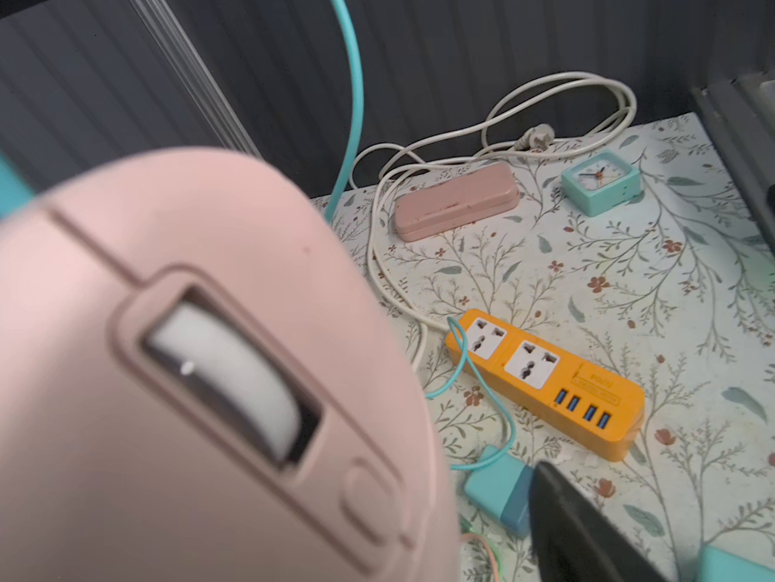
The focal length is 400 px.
### The orange power strip: still ahead of the fingertips after they advance 0.08 metres in the direction they face? (yes/no)
yes

### Where does the orange power strip sit laterally compared with the fingertips?
right: 0.162 metres

